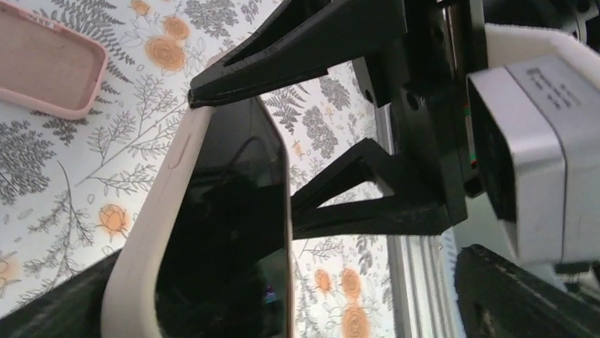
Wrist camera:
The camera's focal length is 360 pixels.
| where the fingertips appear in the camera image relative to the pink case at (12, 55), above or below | Below |
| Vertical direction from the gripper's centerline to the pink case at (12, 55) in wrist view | Up |
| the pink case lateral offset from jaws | Left 211 mm |
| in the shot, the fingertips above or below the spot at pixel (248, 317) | Above |
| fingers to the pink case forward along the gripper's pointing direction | 189 mm |
